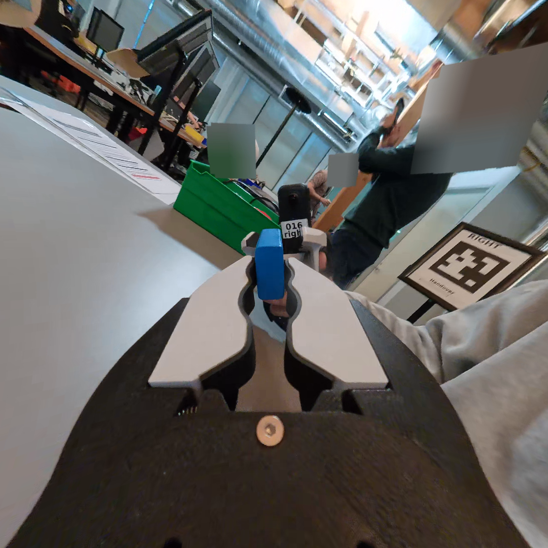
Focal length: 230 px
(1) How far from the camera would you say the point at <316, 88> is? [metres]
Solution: 4.502 metres
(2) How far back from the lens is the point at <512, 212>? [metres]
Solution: 2.530 metres
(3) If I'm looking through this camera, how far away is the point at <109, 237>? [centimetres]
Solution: 26.5 centimetres
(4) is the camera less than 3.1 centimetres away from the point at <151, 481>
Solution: No
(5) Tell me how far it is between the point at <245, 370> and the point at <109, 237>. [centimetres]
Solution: 27.4 centimetres
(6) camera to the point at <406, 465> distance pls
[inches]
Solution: 1.8 inches
